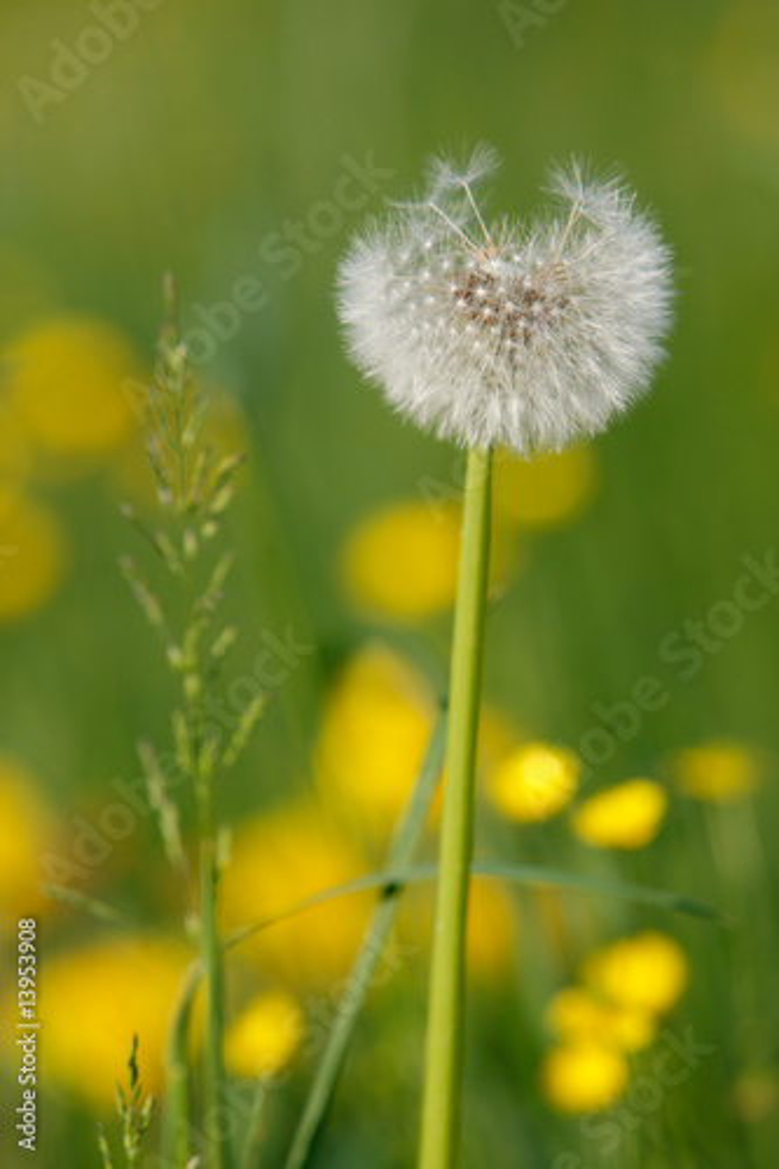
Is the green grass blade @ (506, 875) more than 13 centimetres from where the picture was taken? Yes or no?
yes
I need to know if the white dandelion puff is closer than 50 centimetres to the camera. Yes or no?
yes
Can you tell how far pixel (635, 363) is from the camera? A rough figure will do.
From the lens, pixel (635, 363) is about 28 centimetres away.
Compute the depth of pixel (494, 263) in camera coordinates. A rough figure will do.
The camera sees pixel (494, 263) at a depth of 27 centimetres.
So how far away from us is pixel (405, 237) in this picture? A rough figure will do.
The distance between the lens and pixel (405, 237) is 29 centimetres.
